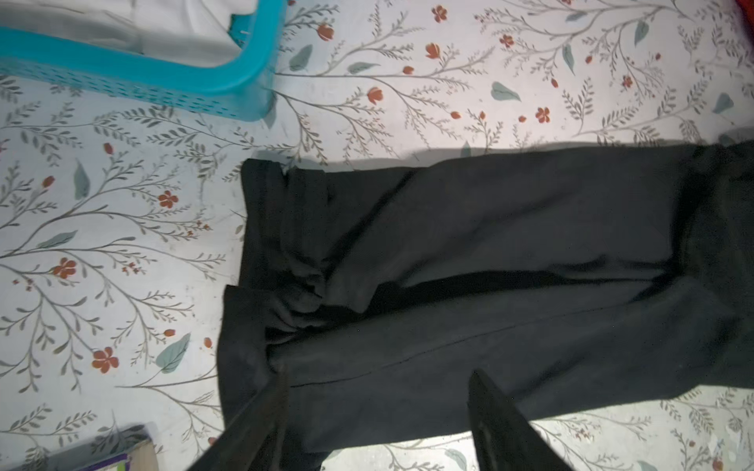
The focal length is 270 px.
### If the robot picked up the cloth located at 489,244, would it need to carry it left or right to reach the turquoise lattice basket located at 163,77?
Left

### does moving the turquoise lattice basket located at 163,77 to the cloth located at 489,244 mean bringing it closer to the camera or farther from the camera?
Farther

### In this photo, which way must the turquoise lattice basket located at 163,77 travel vertically to reach the cloth located at 489,244: up or down?
Down

